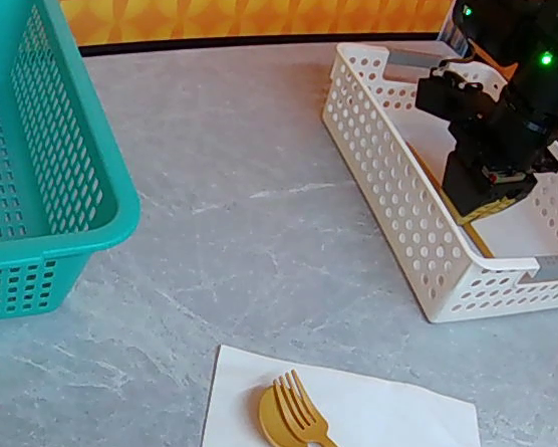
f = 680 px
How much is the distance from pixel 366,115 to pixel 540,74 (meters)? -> It's about 0.168 m.
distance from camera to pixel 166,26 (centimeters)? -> Maybe 72.0 cm.
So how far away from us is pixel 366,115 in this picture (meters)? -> Maybe 0.596 m.
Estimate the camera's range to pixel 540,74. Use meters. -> 0.488 m, roughly.
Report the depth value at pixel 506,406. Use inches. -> 19.0 in or so.
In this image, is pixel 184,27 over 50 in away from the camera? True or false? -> false
